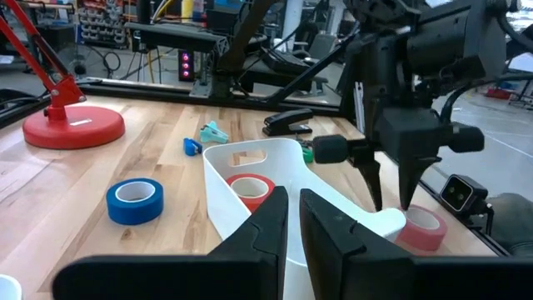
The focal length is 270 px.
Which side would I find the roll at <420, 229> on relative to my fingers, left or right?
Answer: right
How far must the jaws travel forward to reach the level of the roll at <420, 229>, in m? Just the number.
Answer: 0.170
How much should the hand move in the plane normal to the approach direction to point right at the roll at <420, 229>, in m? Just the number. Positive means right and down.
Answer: (0.169, 0.137)
